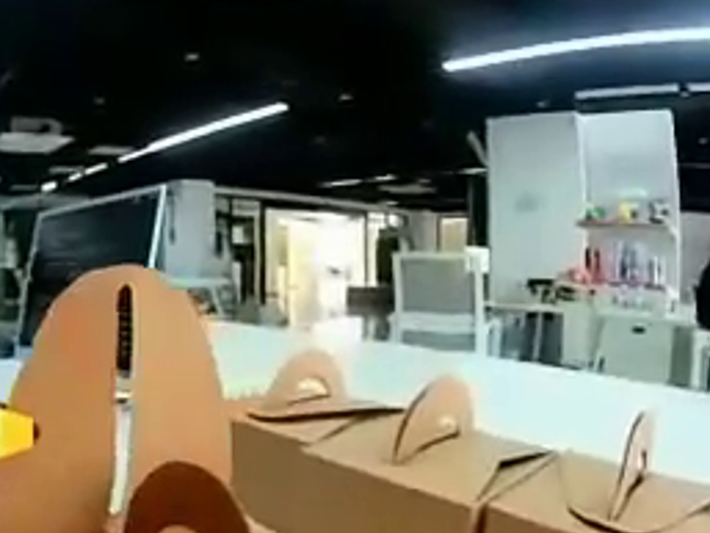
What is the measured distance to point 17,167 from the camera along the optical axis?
4.783 metres

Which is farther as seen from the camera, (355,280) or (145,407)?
(355,280)

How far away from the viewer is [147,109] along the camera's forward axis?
481.8cm

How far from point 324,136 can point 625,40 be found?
303.1 centimetres

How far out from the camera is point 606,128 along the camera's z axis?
389.0cm

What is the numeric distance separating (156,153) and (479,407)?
16.777 ft

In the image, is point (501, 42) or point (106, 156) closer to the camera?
point (501, 42)

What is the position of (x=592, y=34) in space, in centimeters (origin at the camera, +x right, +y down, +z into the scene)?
(168.9, -156.5, 349.8)

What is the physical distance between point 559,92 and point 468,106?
0.871 meters

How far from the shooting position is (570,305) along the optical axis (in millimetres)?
3298

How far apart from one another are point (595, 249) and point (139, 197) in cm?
361.8

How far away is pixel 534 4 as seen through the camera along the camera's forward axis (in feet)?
10.731

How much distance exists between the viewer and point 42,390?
0.143 m

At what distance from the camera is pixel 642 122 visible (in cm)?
370.1

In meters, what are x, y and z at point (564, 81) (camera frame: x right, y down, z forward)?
(1.837, -1.559, 4.531)

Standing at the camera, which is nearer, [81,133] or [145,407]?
[145,407]

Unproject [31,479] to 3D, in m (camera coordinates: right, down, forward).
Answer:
(-0.088, 0.059, 0.135)

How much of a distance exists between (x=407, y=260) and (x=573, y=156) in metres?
2.722

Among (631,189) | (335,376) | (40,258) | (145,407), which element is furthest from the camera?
(631,189)

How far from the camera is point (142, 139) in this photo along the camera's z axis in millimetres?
5094

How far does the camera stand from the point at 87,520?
142 millimetres

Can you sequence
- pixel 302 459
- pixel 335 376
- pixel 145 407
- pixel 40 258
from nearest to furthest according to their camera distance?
pixel 145 407, pixel 302 459, pixel 335 376, pixel 40 258

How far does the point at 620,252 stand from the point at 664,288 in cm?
41.5
